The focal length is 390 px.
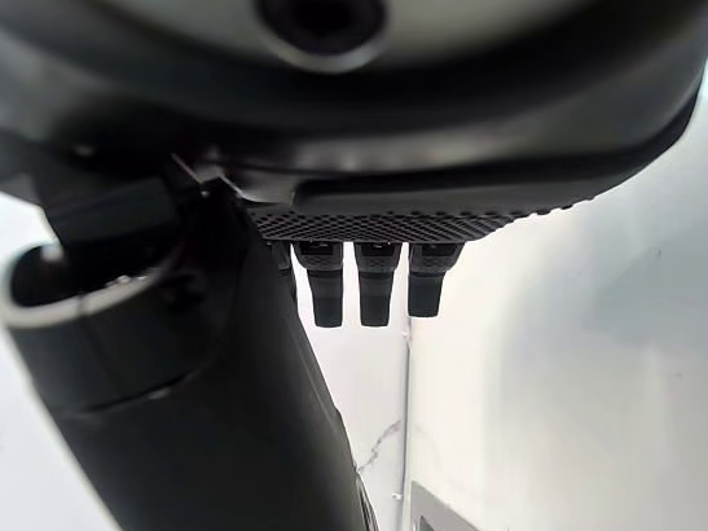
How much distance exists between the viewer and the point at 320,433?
0.070 meters

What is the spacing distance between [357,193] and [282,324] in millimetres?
25

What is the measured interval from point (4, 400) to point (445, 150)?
0.566 meters

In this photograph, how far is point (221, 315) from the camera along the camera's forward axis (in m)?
0.054

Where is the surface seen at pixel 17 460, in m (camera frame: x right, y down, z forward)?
(-0.358, 0.207, 0.410)

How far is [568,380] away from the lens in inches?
6.97

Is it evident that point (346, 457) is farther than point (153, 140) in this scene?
Yes

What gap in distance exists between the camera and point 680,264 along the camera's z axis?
0.128 metres

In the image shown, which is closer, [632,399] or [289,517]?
[289,517]

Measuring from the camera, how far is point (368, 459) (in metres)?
0.520

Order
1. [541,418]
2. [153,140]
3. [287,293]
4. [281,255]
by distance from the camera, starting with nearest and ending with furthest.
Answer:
[153,140] < [287,293] < [281,255] < [541,418]

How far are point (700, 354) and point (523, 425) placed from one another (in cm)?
11.7

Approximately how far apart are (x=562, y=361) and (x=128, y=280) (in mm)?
191

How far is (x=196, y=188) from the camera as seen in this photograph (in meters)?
0.056

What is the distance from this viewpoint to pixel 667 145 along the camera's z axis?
58 millimetres

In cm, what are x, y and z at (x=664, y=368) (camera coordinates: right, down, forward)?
(10.6, 3.5, 13.1)

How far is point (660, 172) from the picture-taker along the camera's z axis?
0.453 ft

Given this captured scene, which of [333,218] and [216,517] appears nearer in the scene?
[216,517]

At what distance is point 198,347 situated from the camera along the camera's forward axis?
0.052 meters

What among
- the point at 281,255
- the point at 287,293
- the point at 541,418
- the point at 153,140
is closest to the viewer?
the point at 153,140

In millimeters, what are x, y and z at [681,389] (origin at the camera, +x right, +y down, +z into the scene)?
(107, 40, 124)

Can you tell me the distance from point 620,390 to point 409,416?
1.369 ft
